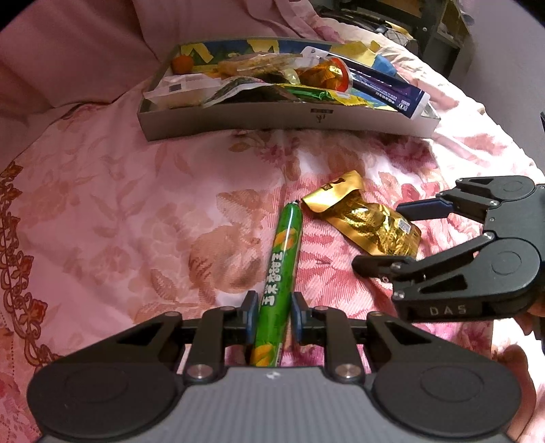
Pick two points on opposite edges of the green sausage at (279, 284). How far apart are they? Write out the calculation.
Actual size ≈ 1.8 cm
Endpoints: (265, 281), (293, 287)
Size in pixels = √((293 − 265)² + (287 − 281)²) = 29 px
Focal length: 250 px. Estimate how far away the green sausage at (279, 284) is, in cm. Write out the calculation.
Distance = focal length × actual size / size in pixels = 250 × 1.8 / 29 = 15.5 cm
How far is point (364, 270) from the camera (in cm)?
17.5
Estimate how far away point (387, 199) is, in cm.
23.0
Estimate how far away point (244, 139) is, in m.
0.237
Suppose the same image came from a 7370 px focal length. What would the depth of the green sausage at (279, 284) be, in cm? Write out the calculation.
Distance = focal length × actual size / size in pixels = 7370 × 1.8 / 29 = 457.4 cm
